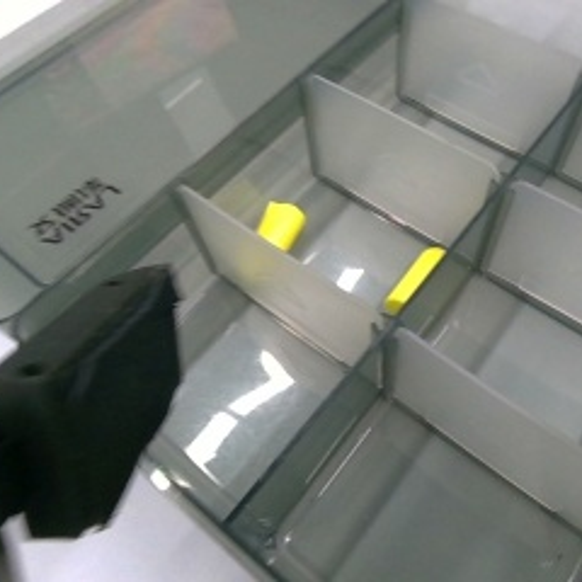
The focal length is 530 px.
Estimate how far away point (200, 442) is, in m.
0.138
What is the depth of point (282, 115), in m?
0.150
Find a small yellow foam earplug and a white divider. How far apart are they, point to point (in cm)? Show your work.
Small yellow foam earplug: pixel (284, 219), depth ≈ 15.9 cm
White divider: pixel (580, 488), depth ≈ 10.5 cm
Offset in the image plane ≈ 9.1 cm
Depth offset = 15.9 - 10.5 = 5.4 cm
Distance = √(offset in the image plane² + depth offset²) = √(9.1² + 5.4²) = 10.6 cm
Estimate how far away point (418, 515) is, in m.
0.128
